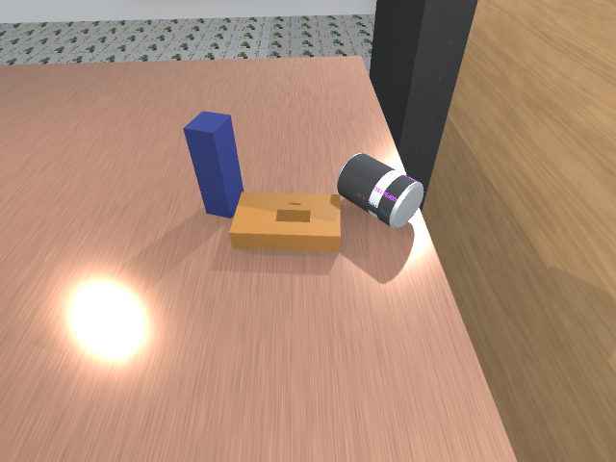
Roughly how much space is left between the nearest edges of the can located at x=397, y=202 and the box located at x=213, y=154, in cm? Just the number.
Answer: 14.7
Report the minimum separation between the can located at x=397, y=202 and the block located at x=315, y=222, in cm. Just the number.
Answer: 0.7
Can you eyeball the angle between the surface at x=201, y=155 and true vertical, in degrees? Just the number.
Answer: 0
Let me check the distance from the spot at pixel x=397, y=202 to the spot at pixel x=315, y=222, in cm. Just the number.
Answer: 11.3
